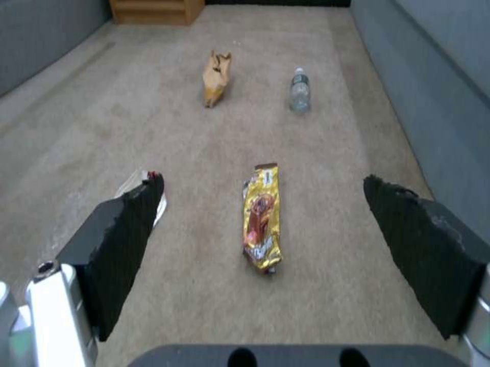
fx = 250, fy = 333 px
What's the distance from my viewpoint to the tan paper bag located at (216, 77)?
74.2 centimeters.
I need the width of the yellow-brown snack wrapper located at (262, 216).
6.8 centimeters.
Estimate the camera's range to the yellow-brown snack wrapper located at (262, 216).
45.9 centimeters.
